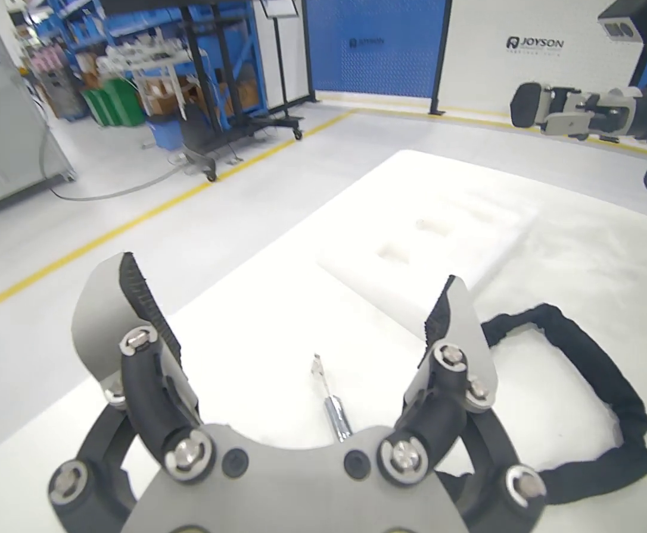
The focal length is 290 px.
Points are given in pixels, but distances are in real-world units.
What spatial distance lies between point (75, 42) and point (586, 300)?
6187mm

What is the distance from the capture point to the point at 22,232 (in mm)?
1614

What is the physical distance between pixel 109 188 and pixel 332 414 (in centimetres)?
251.6

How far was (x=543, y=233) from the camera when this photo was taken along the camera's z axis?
0.48m

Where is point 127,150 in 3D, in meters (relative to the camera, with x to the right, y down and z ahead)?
(-1.970, -1.169, 2.631)

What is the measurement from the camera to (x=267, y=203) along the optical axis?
1729 millimetres

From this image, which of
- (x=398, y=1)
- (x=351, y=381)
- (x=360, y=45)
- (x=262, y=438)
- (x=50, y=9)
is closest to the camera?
(x=262, y=438)

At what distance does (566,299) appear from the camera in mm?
383

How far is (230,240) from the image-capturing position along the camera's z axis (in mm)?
1464

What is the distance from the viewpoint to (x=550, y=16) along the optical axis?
197.7 cm

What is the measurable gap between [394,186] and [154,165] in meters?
2.44

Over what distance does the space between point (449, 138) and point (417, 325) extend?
2485mm

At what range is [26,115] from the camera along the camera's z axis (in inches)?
69.83

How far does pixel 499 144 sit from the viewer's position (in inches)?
87.30

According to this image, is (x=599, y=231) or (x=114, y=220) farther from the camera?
(x=114, y=220)

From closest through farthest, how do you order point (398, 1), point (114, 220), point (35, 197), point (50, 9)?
point (114, 220), point (35, 197), point (398, 1), point (50, 9)

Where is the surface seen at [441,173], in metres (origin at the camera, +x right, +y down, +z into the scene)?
(0.256, -0.202, 0.631)

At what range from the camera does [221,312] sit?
14.58 inches

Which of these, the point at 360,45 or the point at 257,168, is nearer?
the point at 257,168

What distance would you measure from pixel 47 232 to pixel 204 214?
1.04m

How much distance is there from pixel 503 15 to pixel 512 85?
53.1cm

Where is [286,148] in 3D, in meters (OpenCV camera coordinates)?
(-0.317, -1.011, 2.395)

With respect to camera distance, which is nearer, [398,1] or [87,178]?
[87,178]
